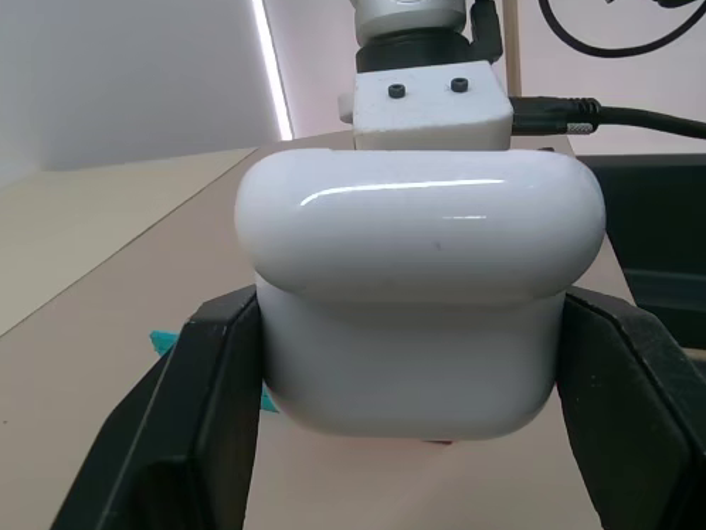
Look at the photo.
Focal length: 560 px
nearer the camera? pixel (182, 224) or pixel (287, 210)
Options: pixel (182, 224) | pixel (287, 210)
pixel (287, 210)
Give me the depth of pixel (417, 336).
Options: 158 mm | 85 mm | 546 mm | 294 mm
85 mm
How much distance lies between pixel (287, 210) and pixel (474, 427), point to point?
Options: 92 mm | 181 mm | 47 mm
47 mm
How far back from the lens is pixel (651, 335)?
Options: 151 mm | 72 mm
72 mm
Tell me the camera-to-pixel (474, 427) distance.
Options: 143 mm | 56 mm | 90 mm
90 mm
